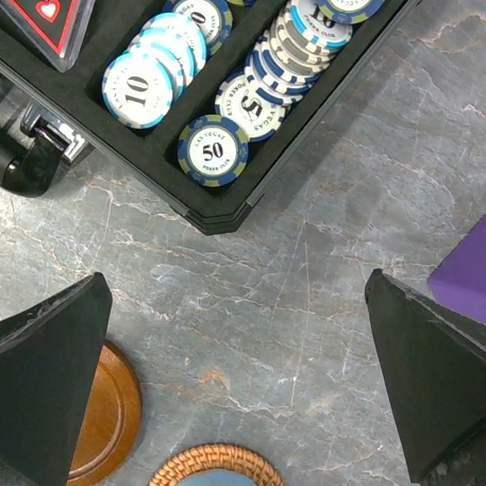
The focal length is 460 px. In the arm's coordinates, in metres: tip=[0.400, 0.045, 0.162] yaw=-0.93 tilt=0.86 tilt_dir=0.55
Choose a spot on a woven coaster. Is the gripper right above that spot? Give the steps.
Woven coaster: at (223, 456)
Spot straight below the gripper: (215, 250)
Gap right in the image ≈ 0.004 m
Gap up in the image ≈ -0.137 m
Image right, in the arm's axes = (cos(yaw), sin(yaw)) = (cos(-0.93), sin(-0.93)) = (0.598, -0.802)
Image up, in the arm's axes = (-sin(yaw), cos(yaw)) = (0.802, 0.598)
Move = gap right * image right + gap up * image up = 0.004 * (0.598, -0.802) + (-0.137) * (0.802, 0.598) = (-0.107, -0.085) m
New position = tip + move = (0.400, 0.045) + (-0.107, -0.085) = (0.293, -0.040) m
Length of the move = sqrt((-0.107)^2 + (-0.085)^2) = 0.137 m
Lined up (within 0.02 m)? 0.137 >= 0.02, so no
